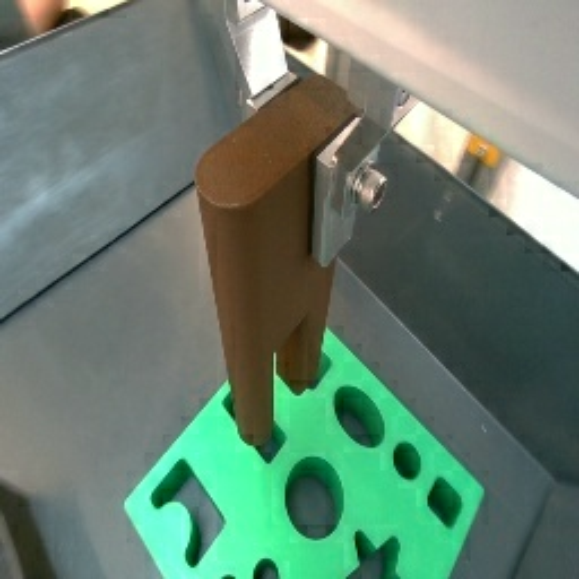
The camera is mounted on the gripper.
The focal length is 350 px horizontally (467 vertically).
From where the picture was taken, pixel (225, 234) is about 0.11 metres away.
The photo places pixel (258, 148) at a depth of 0.12 metres.
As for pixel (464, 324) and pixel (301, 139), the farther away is pixel (464, 324).
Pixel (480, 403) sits 0.41 metres from the camera.
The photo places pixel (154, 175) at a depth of 0.52 metres.
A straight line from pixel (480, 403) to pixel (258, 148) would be 0.40 metres long.
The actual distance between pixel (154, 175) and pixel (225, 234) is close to 0.46 metres.
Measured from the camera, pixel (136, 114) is 0.49 metres away.
